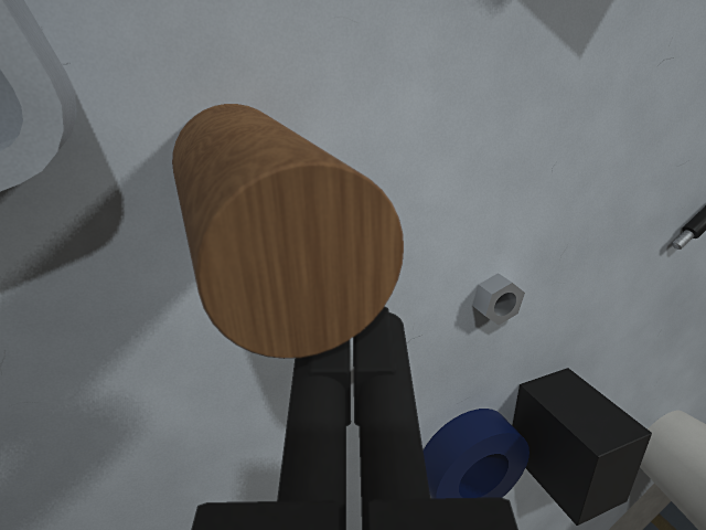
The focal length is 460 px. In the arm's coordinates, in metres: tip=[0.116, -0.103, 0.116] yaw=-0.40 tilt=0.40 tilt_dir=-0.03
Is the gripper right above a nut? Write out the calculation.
Nut: pixel (504, 304)
Where the gripper would land: (285, 240)
Offset right in the picture ≈ 0.101 m
Offset up in the picture ≈ -0.047 m
Picture right, in the arm's axes = (cos(yaw), sin(yaw)) = (cos(-0.40), sin(-0.40)) = (0.921, -0.389)
Picture up, in the arm's axes = (-sin(yaw), cos(yaw)) = (0.389, 0.921)
Move = offset right × picture right + offset up × picture up = 0.101 × (0.921, -0.389) + (-0.047) × (0.389, 0.921) = (0.075, -0.083) m
New position = tip + move = (0.116, -0.103) + (0.075, -0.083) = (0.191, -0.186) m
Distance to move = √(0.075² + (-0.083)²) = 0.112 m
Lined up (within 0.02 m)? 0.112 ≥ 0.02, so no
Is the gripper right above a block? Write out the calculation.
Block: pixel (579, 444)
Where the gripper would land: (285, 240)
Offset right in the picture ≈ 0.126 m
Offset up in the picture ≈ -0.110 m
Picture right, in the arm's axes = (cos(yaw), sin(yaw)) = (cos(-0.40), sin(-0.40)) = (0.921, -0.389)
Picture up, in the arm's axes = (-sin(yaw), cos(yaw)) = (0.389, 0.921)
Move = offset right × picture right + offset up × picture up = 0.126 × (0.921, -0.389) + (-0.110) × (0.389, 0.921) = (0.073, -0.150) m
New position = tip + move = (0.116, -0.103) + (0.073, -0.150) = (0.189, -0.253) m
Distance to move = √(0.073² + (-0.150)²) = 0.167 m
Lined up (within 0.02 m)? 0.167 ≥ 0.02, so no
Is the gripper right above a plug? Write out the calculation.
Plug: pixel (692, 230)
Where the gripper would land: (285, 240)
Offset right in the picture ≈ 0.222 m
Offset up in the picture ≈ -0.029 m (measured in the arm's xy plane; from this camera angle, the point appears above the landing spot)
Picture right, in the arm's axes = (cos(yaw), sin(yaw)) = (cos(-0.40), sin(-0.40)) = (0.921, -0.389)
Picture up, in the arm's axes = (-sin(yaw), cos(yaw)) = (0.389, 0.921)
Move = offset right × picture right + offset up × picture up = 0.222 × (0.921, -0.389) + (-0.029) × (0.389, 0.921) = (0.193, -0.113) m
New position = tip + move = (0.116, -0.103) + (0.193, -0.113) = (0.309, -0.216) m
Distance to move = √(0.193² + (-0.113)²) = 0.224 m
Lined up (within 0.02 m)? 0.224 ≥ 0.02, so no
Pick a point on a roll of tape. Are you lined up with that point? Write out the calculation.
Roll of tape: pixel (471, 446)
Where the gripper would land: (285, 240)
Offset right in the picture ≈ 0.083 m
Offset up in the picture ≈ -0.118 m
Picture right, in the arm's axes = (cos(yaw), sin(yaw)) = (cos(-0.40), sin(-0.40)) = (0.921, -0.389)
Picture up, in the arm's axes = (-sin(yaw), cos(yaw)) = (0.389, 0.921)
Move = offset right × picture right + offset up × picture up = 0.083 × (0.921, -0.389) + (-0.118) × (0.389, 0.921) = (0.031, -0.141) m
New position = tip + move = (0.116, -0.103) + (0.031, -0.141) = (0.147, -0.244) m
Distance to move = √(0.031² + (-0.141)²) = 0.144 m
Lined up (within 0.02 m)? 0.144 ≥ 0.02, so no
